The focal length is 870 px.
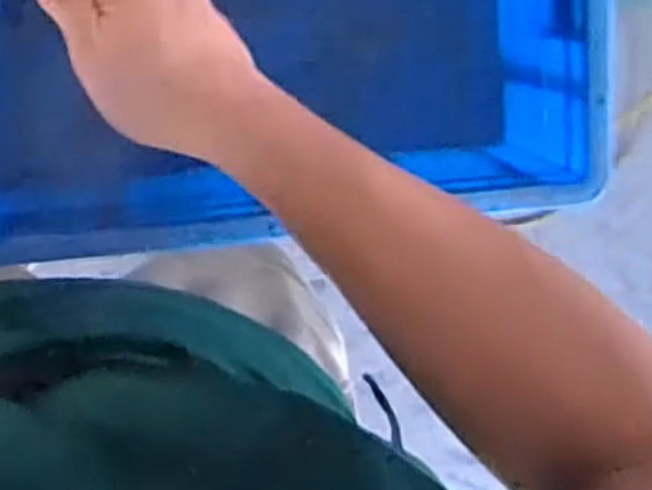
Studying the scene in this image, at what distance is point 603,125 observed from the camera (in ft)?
1.714

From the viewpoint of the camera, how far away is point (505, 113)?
0.621 meters

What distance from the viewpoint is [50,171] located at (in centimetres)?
57.1

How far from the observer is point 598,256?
157.5 cm

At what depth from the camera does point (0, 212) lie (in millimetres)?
546

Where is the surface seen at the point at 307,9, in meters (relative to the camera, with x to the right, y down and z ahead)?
(-0.013, -0.164, 0.589)

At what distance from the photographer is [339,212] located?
1.264 ft

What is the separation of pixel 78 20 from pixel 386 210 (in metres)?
0.162

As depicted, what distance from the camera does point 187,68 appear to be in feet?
1.206

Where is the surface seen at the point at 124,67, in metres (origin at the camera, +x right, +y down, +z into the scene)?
(-0.090, -0.079, 0.373)

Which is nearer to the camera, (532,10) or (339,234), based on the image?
(339,234)

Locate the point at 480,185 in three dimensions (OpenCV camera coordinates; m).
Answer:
(0.096, -0.039, 0.558)

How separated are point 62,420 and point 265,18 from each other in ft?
1.031

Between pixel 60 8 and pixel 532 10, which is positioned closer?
pixel 60 8

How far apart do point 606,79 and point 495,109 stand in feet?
0.374

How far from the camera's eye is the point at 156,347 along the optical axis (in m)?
0.492

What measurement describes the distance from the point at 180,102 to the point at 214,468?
0.496 ft

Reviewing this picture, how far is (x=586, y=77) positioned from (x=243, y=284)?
289 millimetres

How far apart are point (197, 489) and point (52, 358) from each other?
168 mm

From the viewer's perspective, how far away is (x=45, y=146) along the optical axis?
1.863ft
